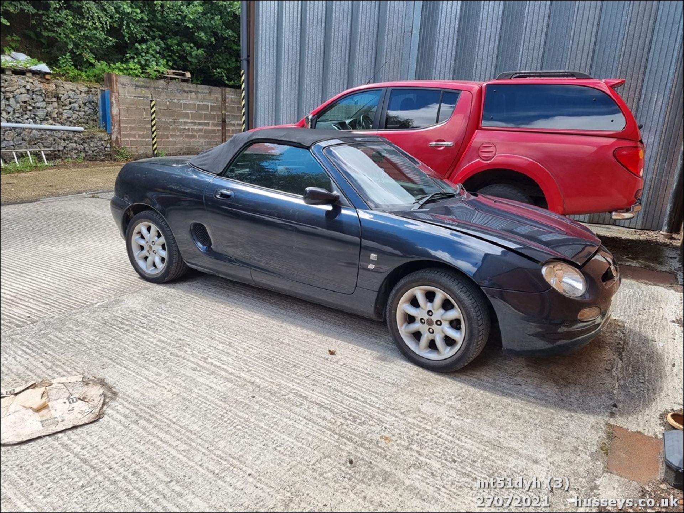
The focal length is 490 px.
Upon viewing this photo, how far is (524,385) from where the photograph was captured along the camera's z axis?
294 cm

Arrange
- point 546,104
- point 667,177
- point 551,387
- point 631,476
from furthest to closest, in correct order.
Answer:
1. point 667,177
2. point 546,104
3. point 551,387
4. point 631,476

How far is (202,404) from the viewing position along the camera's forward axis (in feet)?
8.39

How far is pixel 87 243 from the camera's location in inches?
125

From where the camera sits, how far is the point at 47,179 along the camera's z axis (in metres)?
1.54

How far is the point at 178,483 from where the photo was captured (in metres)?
2.00

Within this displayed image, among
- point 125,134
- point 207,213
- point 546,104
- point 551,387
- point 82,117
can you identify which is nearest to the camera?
point 551,387

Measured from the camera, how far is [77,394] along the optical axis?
240cm

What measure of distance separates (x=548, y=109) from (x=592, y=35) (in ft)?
7.99

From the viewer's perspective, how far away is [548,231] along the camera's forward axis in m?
3.18

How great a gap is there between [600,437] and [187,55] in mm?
10169

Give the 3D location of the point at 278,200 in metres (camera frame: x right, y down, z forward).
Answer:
(-0.45, -0.39, 3.47)

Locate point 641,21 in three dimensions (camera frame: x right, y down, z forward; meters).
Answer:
(3.97, -3.12, 6.52)

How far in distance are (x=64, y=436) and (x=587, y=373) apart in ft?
9.61

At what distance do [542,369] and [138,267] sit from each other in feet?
10.5

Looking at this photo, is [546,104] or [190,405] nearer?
[190,405]

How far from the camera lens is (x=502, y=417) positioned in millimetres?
2609

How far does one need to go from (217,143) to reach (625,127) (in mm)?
13343

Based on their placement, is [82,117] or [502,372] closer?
[502,372]

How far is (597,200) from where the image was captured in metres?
4.90

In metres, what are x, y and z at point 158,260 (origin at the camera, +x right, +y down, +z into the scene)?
(-1.51, 0.04, 4.04)

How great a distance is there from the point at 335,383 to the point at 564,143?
365 centimetres

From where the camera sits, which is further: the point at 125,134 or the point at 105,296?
the point at 125,134
